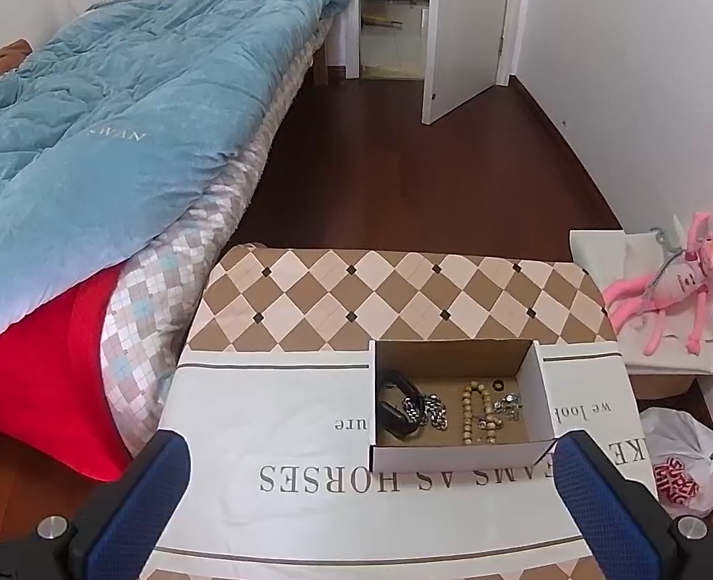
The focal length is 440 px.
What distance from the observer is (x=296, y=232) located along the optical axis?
55.89 inches

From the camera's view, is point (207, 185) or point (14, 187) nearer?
point (14, 187)

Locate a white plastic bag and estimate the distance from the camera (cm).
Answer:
[687,467], 64.2 cm

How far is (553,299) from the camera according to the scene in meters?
0.593

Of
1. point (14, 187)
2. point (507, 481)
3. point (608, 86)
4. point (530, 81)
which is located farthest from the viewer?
point (530, 81)

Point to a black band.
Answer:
(392, 405)

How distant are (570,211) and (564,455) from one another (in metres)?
1.629

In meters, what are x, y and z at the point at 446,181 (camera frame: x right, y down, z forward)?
(0.338, -0.411, 1.616)

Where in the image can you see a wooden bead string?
(476, 412)

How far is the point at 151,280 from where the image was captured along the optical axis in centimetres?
58.7

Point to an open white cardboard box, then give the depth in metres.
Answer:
[538,399], 0.428 metres

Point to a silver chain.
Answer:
(433, 412)

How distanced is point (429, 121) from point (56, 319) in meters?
1.794

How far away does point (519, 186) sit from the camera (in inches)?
63.22

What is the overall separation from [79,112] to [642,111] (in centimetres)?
160.0

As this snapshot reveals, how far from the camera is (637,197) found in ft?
3.888

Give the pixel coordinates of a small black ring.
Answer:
[498,385]

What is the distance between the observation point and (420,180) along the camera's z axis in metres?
1.617

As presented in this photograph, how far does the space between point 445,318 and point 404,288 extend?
74 millimetres

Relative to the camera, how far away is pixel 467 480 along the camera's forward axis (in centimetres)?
42.3

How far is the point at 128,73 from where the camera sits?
1.077 metres

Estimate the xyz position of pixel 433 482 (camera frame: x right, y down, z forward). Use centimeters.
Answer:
(7.9, 19.8, 42.3)

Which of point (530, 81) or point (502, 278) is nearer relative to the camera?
point (502, 278)
